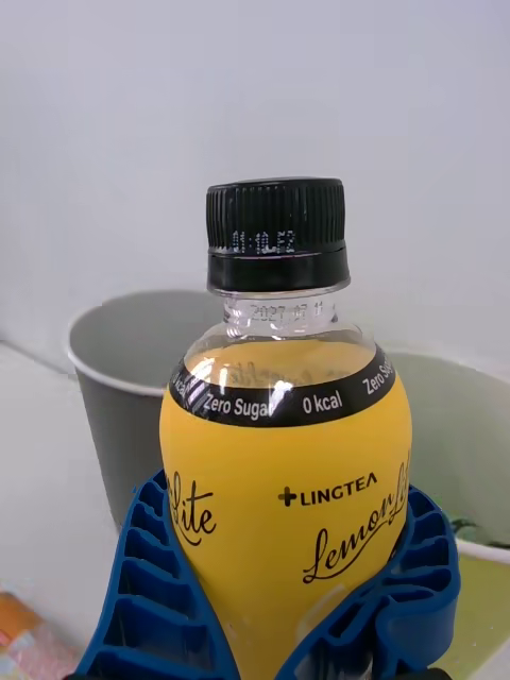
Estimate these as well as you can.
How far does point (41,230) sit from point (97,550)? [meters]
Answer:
0.432 m
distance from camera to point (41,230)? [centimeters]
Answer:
58.8 cm
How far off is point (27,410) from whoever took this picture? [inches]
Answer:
23.2 in
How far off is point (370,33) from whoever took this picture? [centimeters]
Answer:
30.8 cm
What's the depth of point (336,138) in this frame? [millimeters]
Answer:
348 mm
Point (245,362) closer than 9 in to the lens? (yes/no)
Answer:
yes
